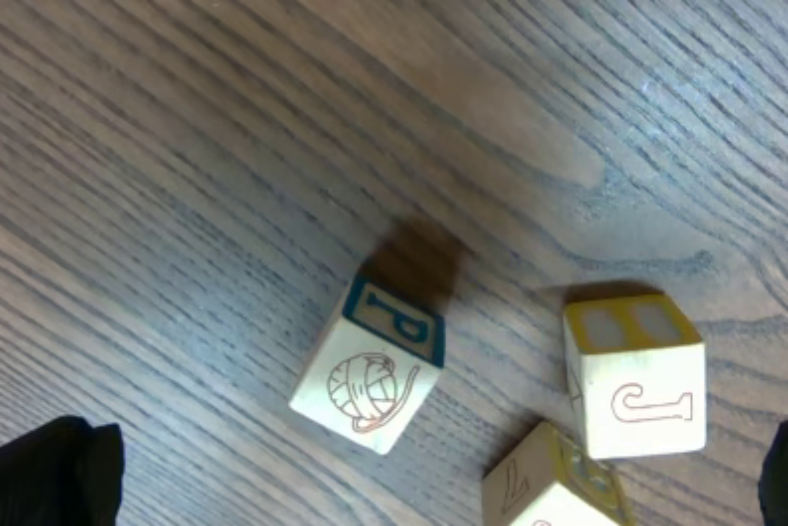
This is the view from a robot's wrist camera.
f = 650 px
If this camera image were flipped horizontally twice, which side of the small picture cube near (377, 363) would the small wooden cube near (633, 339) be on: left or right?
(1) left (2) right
2
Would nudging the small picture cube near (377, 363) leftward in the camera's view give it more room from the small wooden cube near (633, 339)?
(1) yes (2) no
1
